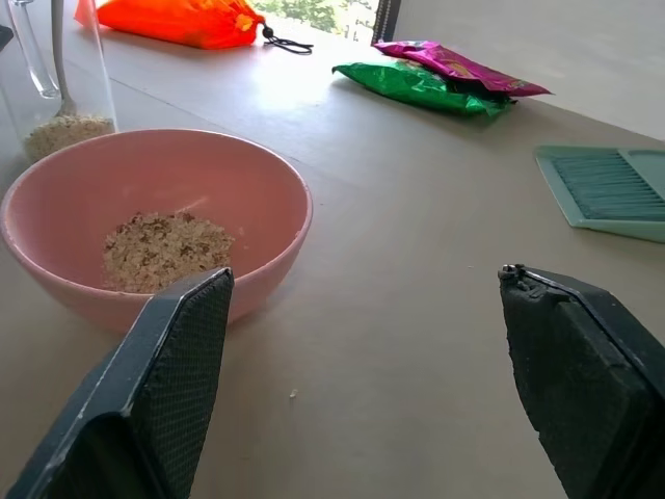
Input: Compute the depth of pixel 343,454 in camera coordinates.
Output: 16.8cm
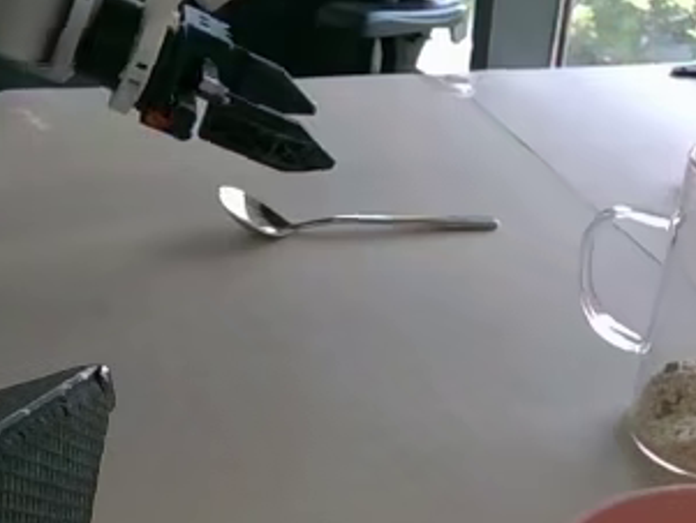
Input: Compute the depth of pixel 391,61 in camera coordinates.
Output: 101.3cm
